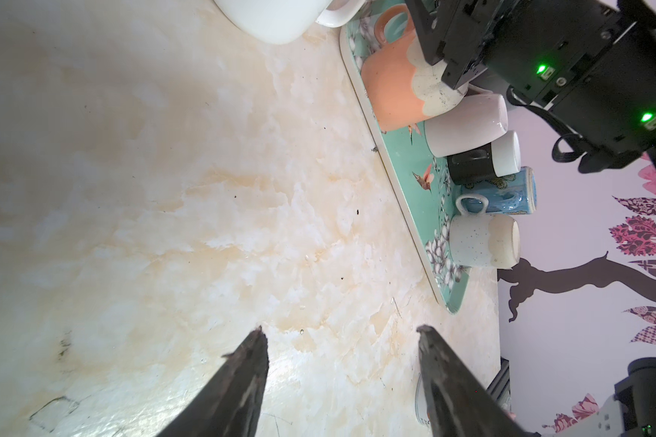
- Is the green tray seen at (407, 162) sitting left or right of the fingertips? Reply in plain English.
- To bring the tool in line with the green tray seen at (407, 162), nudge it right.
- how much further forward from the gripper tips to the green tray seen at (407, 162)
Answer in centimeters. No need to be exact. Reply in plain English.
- Only counting the approach direction, the green tray seen at (407, 162) is forward of the fingertip plane by 28 centimeters.
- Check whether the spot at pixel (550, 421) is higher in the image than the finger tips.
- No.
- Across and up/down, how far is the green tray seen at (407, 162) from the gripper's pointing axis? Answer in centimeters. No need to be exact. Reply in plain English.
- The in-plane displacement from the gripper axis to the green tray seen at (407, 162) amounts to 10 centimeters to the right and 3 centimeters down.
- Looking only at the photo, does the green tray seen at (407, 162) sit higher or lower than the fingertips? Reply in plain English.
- In the photo, the green tray seen at (407, 162) appears higher than the fingertips.
